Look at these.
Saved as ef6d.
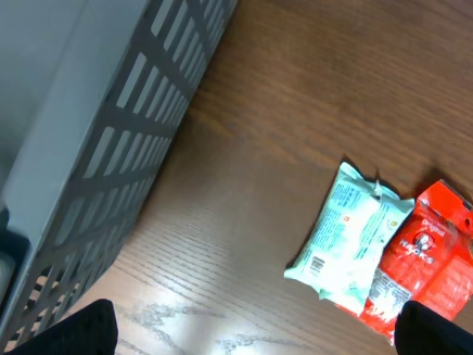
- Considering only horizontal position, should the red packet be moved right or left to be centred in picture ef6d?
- Left.
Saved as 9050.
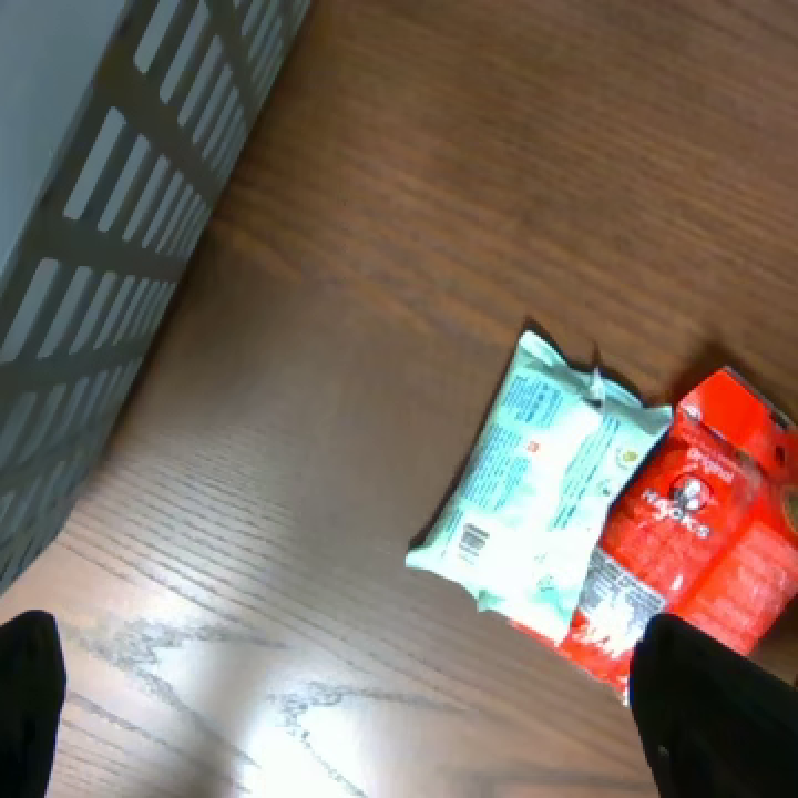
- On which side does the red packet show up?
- Right.
